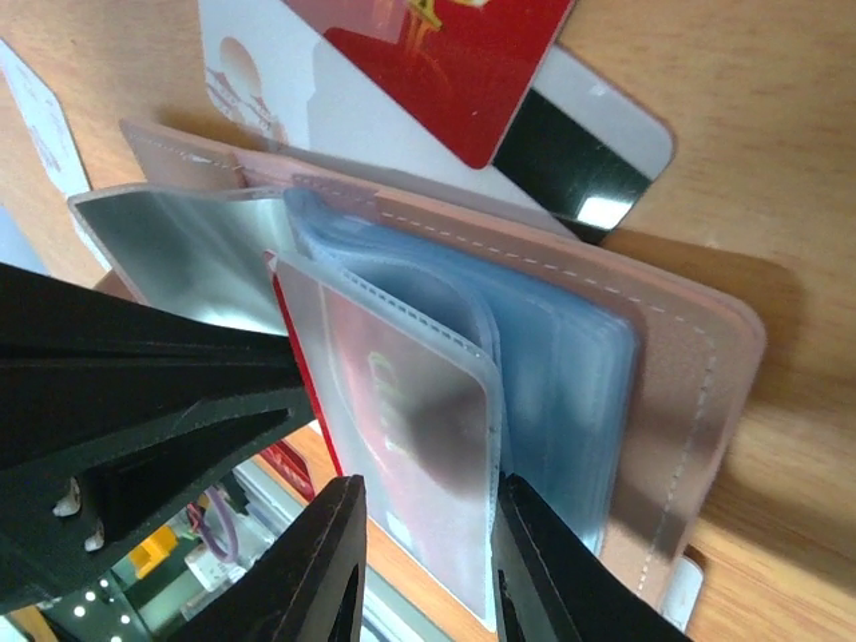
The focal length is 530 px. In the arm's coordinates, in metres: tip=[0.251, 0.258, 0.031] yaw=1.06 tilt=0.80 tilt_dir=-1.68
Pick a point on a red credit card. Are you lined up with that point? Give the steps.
Red credit card: pixel (456, 60)
Spot straight below the gripper: (445, 485)
Gap right in the picture ≈ -0.012 m (measured parallel to the ground, though from here the point appears right of the landing spot)
Gap up in the picture ≈ 0.069 m
Picture right, in the arm's axes = (cos(yaw), sin(yaw)) = (cos(1.06), sin(1.06)) = (0.489, 0.872)
Picture up, in the arm's axes = (-sin(yaw), cos(yaw)) = (-0.872, 0.489)
Move = gap right · picture right + gap up · picture up = -0.012 · (0.489, 0.872) + 0.069 · (-0.872, 0.489) = (-0.066, 0.023) m
New position = tip + move = (0.251, 0.258) + (-0.066, 0.023) = (0.185, 0.281) m
Length of the move = √((-0.066)² + 0.023²) = 0.070 m
Lined up (within 0.02 m)? 0.070 ≥ 0.02, so no
